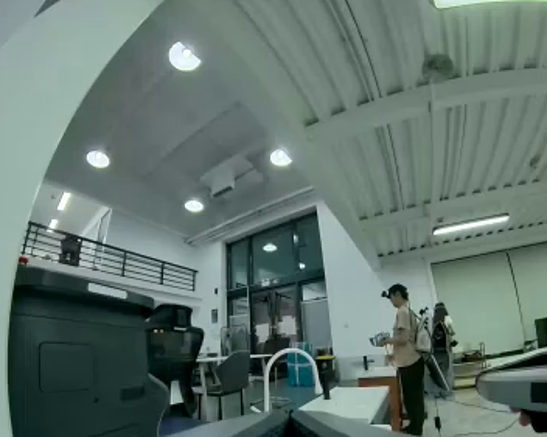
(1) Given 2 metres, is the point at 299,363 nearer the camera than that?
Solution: no
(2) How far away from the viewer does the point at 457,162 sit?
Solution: 2.37 metres
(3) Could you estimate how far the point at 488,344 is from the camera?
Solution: 3.05 metres
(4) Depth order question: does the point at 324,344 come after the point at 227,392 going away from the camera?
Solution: yes
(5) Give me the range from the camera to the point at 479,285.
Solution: 3.68 metres
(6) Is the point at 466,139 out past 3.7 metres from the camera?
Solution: no
